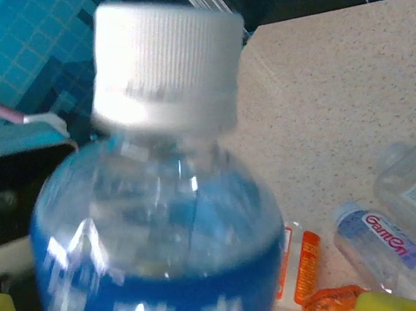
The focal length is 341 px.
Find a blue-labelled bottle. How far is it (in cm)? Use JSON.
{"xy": [381, 237], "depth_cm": 29.2}
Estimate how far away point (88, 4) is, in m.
0.651
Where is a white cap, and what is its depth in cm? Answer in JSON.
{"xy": [164, 64], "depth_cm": 5.9}
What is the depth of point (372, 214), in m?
0.312
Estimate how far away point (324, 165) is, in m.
0.437
